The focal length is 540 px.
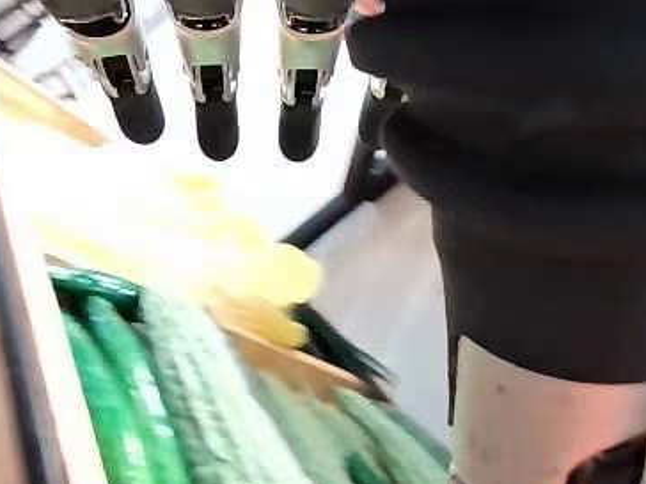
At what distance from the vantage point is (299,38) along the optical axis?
0.472 ft

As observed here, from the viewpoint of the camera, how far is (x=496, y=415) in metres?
0.08

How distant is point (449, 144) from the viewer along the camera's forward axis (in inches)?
2.51

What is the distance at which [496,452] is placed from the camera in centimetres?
8.0

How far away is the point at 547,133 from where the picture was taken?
55mm

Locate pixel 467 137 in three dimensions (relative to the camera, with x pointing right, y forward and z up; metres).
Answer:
(0.016, 0.062, 0.011)

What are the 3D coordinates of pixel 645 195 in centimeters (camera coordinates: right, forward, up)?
(3.1, 5.6, 0.4)

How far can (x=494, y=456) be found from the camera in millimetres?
80

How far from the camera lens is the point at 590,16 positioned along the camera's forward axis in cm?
5.0

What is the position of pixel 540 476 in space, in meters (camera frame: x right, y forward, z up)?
(0.031, 0.077, -0.033)

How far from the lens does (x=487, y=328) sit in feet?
0.24

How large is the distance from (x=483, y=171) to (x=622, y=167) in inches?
0.50

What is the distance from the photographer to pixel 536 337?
6.9cm
